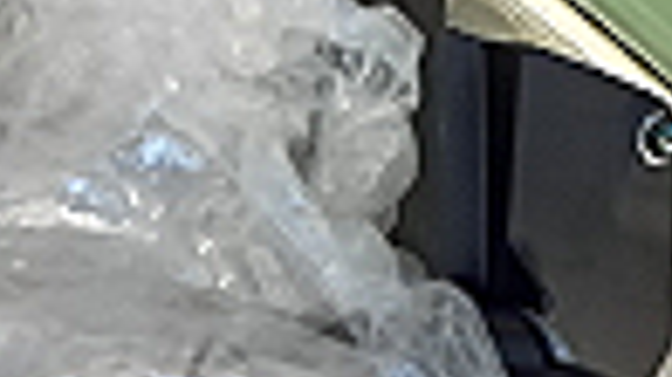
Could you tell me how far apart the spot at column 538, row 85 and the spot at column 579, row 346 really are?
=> 24.5cm
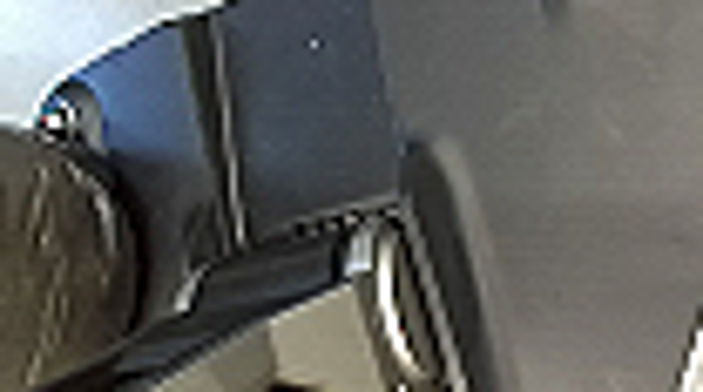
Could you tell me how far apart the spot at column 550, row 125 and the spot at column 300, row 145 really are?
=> 22.1cm
